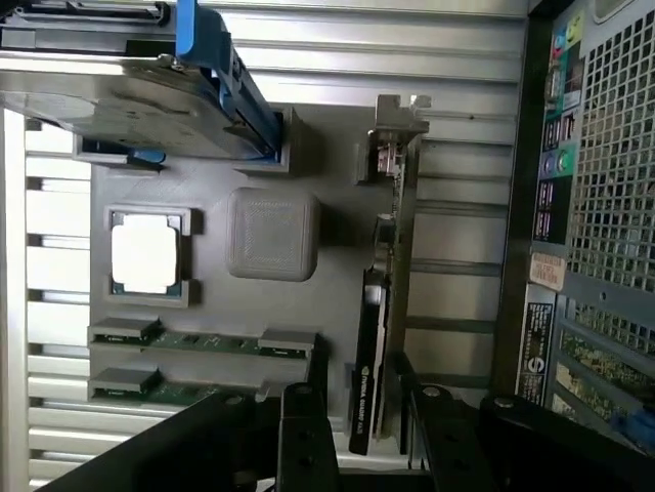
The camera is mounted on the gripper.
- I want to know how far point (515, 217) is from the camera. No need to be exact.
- 0.25 m
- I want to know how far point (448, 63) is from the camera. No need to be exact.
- 0.26 m
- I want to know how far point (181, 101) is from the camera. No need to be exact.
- 0.14 m
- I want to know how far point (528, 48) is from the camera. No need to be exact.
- 0.24 m
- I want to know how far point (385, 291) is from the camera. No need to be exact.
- 0.19 m
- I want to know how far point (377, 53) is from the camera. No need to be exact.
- 0.26 m
